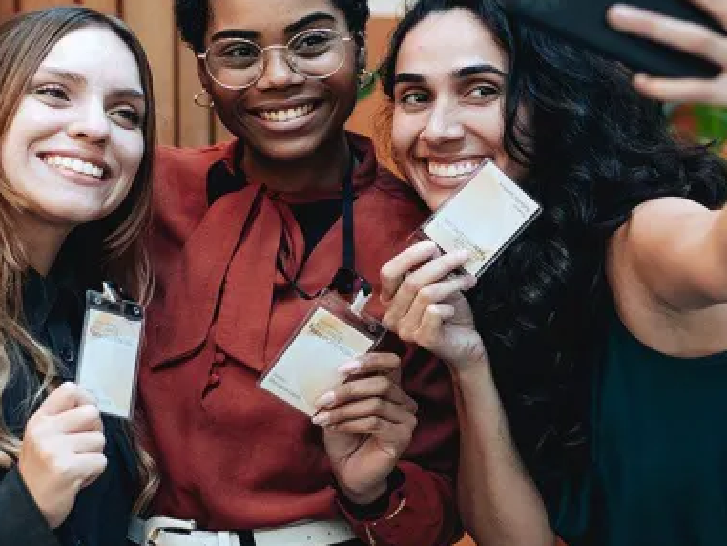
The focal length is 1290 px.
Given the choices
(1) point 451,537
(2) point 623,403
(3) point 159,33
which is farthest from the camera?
(3) point 159,33

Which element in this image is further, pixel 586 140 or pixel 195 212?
pixel 195 212

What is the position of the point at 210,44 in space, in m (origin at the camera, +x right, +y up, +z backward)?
(-0.21, 0.31, -1.76)

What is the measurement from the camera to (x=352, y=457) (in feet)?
5.22

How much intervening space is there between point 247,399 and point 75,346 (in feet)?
0.74

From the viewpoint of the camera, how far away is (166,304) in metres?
1.71

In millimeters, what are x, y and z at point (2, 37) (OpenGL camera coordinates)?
(-426, 278, -1517)

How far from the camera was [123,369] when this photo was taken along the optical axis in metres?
1.38

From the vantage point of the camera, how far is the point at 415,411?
1.61 meters

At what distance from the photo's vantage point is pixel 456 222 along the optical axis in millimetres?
1427

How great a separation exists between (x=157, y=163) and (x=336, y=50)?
330mm

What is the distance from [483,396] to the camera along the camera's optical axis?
62.4 inches

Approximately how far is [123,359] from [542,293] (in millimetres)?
496

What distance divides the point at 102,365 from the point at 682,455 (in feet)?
2.17

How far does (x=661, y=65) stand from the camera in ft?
3.24

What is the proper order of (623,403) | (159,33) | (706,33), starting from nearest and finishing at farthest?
(706,33)
(623,403)
(159,33)

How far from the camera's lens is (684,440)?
147 centimetres

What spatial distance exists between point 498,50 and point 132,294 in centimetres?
57

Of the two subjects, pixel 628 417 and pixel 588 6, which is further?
pixel 628 417

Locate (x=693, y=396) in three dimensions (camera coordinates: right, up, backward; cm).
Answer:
(37, -14, -144)

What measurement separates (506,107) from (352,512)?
54cm

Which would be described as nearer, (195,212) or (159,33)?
(195,212)

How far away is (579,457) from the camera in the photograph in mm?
1636
